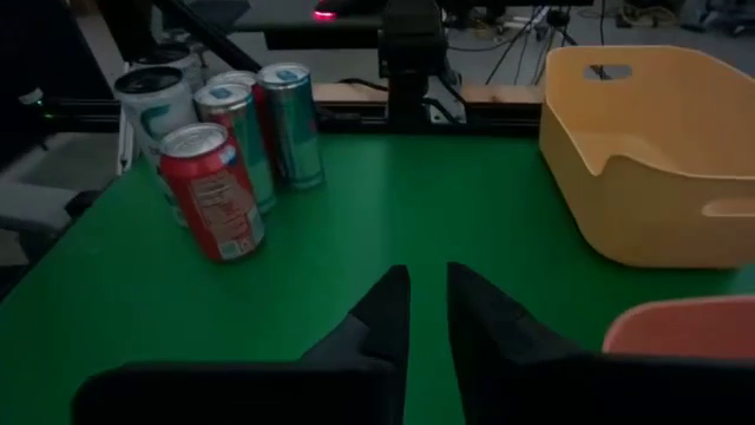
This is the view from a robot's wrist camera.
<question>Is the red soda can at [203, 170] neither right of the centre nor in the exact middle of the photo?
a) no
b) yes</question>
<answer>b)</answer>
<question>If the wrist rolled 180 degrees so the camera is upside down, would the blue can at [284, 78] show up to the left or right of the white can at [153, 92]?
a) left
b) right</question>
<answer>a)</answer>
<question>Turn the picture a quarter turn counterclockwise: would the white can at [153, 92] be above or below the blue can at [284, 78]?
a) below
b) above</question>
<answer>a)</answer>
<question>Turned upside down by a half turn, would the image show the red soda can at [203, 170] in its right half?
a) no
b) yes</question>
<answer>b)</answer>
